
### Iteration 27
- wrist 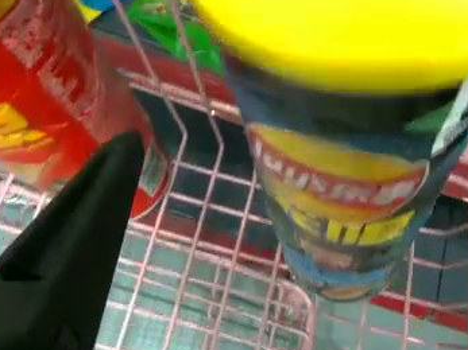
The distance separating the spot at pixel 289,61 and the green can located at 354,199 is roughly 0.047 metres.
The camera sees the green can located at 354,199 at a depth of 0.104 metres.
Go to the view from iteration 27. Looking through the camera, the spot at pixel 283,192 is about 0.120 metres away.
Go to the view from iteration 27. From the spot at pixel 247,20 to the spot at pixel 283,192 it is 0.059 metres.

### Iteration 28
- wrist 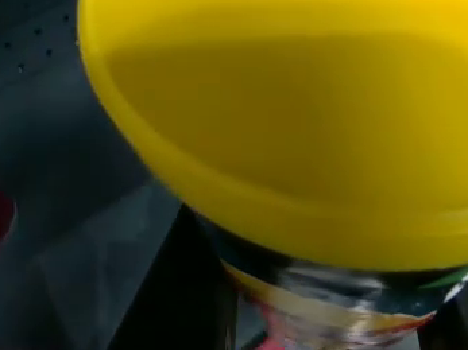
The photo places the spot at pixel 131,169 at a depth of 0.349 metres.
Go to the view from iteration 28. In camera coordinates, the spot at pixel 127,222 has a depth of 0.326 metres.
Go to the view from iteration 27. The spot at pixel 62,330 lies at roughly 0.085 metres from the camera.
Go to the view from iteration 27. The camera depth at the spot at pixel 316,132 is 0.084 metres.
